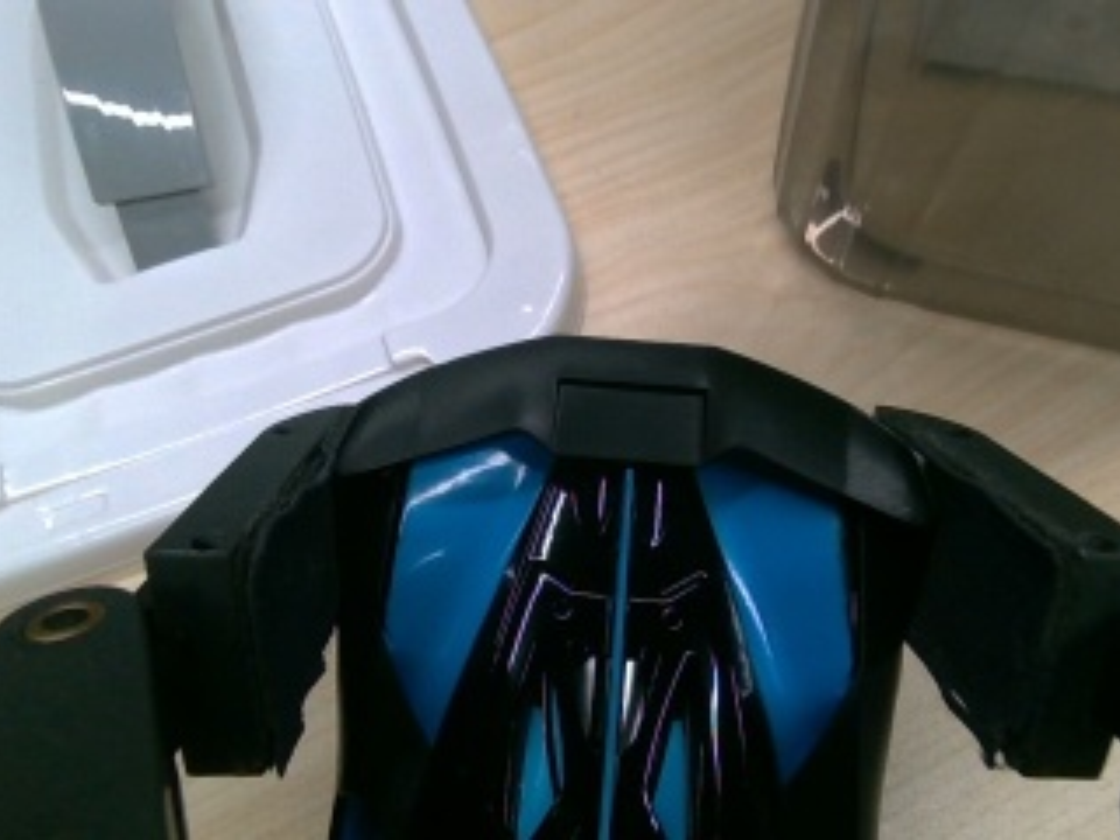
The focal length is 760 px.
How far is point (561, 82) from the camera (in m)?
0.199
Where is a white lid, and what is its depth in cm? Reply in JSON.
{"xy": [47, 383], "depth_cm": 15.4}
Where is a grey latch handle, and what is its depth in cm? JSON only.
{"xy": [110, 36], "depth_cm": 15.3}
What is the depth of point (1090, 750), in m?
0.067
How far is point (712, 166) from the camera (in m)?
0.184
